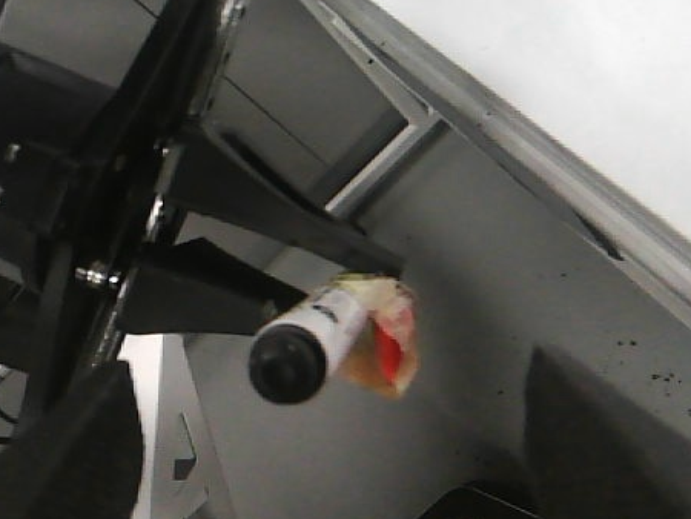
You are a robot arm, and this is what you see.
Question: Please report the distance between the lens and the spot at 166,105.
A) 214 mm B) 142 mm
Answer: A

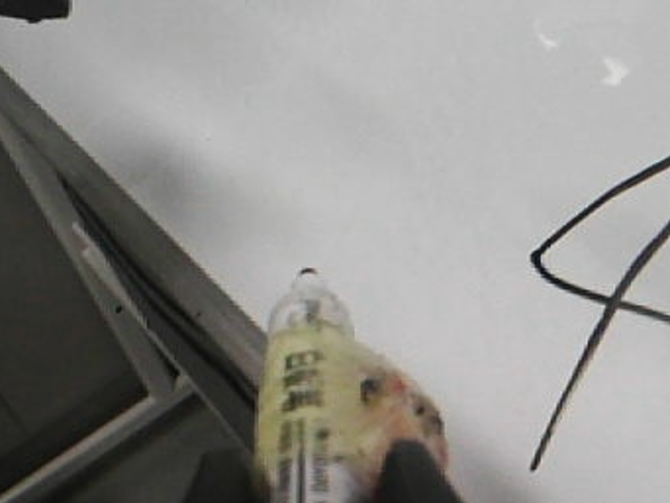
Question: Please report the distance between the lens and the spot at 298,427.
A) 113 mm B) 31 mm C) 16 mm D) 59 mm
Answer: A

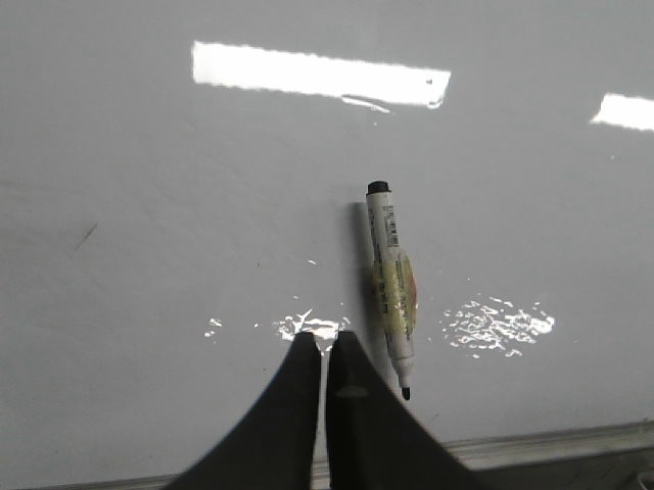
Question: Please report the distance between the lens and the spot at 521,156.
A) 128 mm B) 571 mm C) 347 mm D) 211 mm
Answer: C

